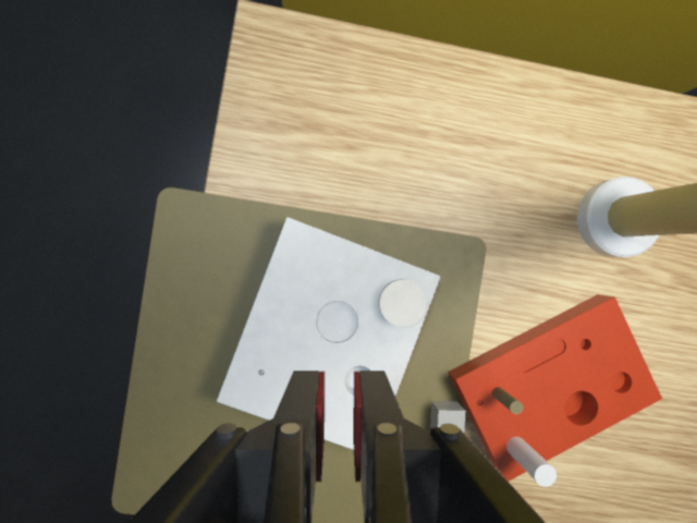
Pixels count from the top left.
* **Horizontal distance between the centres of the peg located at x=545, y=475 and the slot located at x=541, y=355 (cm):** 10.2
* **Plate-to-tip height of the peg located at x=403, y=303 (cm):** 1.2
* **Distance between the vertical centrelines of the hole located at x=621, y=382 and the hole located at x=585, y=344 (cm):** 5.9
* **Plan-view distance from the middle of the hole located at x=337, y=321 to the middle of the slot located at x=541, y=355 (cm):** 22.5
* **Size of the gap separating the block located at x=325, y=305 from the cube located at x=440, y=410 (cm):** 5.6
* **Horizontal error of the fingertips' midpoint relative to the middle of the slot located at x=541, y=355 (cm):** 23.6
